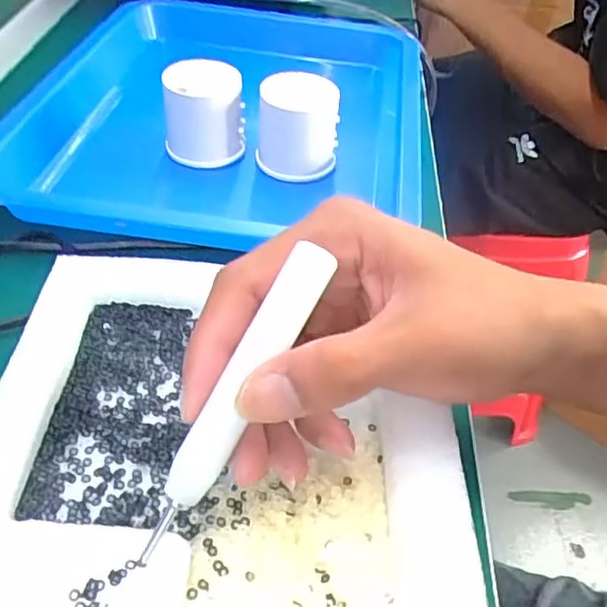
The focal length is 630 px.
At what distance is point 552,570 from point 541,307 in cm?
95.6

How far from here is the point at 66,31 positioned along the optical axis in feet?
2.292

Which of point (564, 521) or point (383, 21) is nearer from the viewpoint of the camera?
point (383, 21)

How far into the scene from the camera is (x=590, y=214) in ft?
2.832

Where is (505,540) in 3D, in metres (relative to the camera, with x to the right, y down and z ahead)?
(0.333, 0.392, 1.034)

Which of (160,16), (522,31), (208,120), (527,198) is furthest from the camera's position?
(527,198)

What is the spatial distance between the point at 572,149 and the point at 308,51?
41.9 centimetres

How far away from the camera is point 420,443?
24.5 cm

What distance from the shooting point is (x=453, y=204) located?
830 mm

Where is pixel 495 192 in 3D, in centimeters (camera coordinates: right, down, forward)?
(25.1, -14.5, 82.0)

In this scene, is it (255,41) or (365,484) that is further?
(255,41)

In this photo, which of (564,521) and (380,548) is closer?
(380,548)

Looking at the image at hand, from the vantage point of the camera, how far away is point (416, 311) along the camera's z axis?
199 mm

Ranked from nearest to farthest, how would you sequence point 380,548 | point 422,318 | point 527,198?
point 422,318
point 380,548
point 527,198

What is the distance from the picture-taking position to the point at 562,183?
0.821 meters

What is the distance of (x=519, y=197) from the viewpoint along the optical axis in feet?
2.708

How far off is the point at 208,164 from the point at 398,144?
285 mm

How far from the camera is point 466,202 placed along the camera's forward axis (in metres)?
0.826

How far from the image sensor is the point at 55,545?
0.207 metres

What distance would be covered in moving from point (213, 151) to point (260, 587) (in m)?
0.291

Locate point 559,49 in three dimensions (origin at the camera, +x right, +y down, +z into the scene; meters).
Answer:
(0.296, -0.294, 0.725)

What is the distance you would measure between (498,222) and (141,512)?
727mm
